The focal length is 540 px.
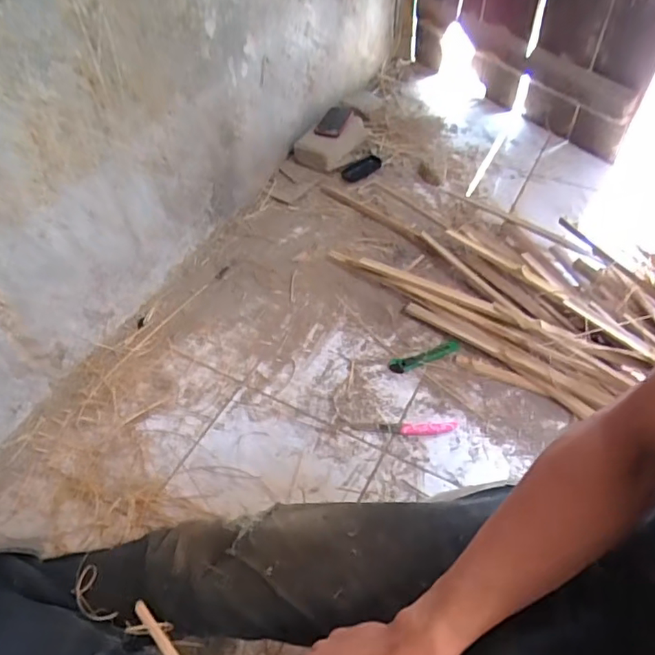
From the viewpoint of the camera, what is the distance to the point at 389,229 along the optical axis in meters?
1.244

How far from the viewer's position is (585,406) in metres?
0.929

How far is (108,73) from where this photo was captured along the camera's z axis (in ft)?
2.920

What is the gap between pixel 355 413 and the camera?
3.172ft

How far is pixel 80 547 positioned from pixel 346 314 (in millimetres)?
619

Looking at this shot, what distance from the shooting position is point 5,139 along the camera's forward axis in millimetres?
771

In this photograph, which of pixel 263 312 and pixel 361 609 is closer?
pixel 361 609

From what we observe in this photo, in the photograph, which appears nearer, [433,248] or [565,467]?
[565,467]

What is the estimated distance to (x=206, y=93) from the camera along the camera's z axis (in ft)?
3.637

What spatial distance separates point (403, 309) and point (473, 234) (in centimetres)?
27.5

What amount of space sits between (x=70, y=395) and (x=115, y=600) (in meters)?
0.486

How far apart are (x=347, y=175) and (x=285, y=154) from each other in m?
0.174

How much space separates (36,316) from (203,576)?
594 mm

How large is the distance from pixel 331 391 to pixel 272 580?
18.68 inches

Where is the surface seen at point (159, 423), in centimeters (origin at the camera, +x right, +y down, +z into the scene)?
(-30.1, 17.2, 96.3)

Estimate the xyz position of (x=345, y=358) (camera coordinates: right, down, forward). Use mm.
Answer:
(34, 61, 1039)

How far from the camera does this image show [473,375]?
39.53 inches

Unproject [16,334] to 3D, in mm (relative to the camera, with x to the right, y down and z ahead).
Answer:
(-521, 12, 897)

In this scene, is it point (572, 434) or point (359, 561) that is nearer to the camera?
point (572, 434)

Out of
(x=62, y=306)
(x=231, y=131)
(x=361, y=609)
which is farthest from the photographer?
(x=231, y=131)

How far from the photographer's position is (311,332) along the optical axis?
1.084 m

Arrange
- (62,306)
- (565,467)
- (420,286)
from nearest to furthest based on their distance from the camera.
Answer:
(565,467)
(62,306)
(420,286)

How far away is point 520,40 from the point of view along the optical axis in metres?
1.425
